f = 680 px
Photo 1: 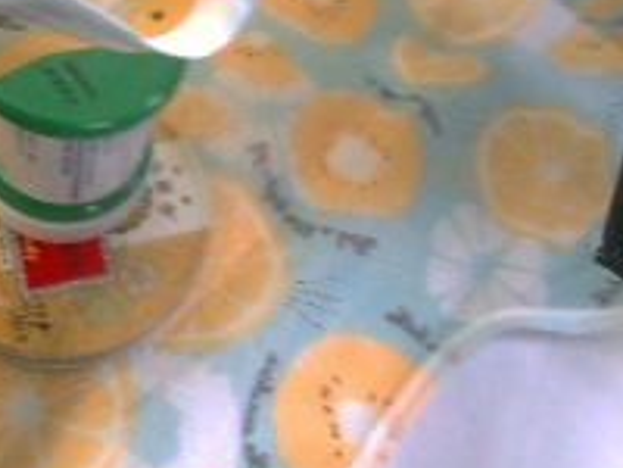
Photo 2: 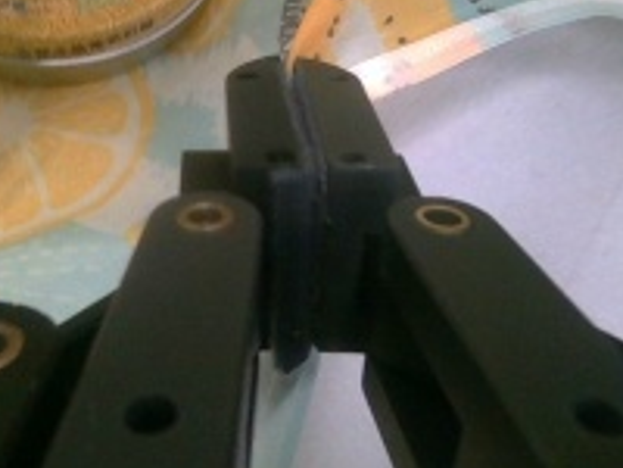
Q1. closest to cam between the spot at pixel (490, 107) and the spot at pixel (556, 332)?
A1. The spot at pixel (556, 332)

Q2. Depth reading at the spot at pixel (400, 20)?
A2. ~14.5 cm

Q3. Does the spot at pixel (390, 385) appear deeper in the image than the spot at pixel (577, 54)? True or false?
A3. False

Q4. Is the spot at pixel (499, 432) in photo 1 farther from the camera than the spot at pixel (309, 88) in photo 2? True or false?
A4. True

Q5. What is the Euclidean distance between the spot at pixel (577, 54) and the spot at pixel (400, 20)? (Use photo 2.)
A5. ~4.1 cm

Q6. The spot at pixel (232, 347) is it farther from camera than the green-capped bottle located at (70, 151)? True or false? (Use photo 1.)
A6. True

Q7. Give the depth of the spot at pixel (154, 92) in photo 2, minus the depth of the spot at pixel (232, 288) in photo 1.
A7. -5.0 cm

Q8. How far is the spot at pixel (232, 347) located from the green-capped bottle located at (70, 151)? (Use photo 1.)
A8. ~7.7 cm

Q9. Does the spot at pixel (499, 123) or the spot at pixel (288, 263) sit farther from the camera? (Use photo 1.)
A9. The spot at pixel (499, 123)

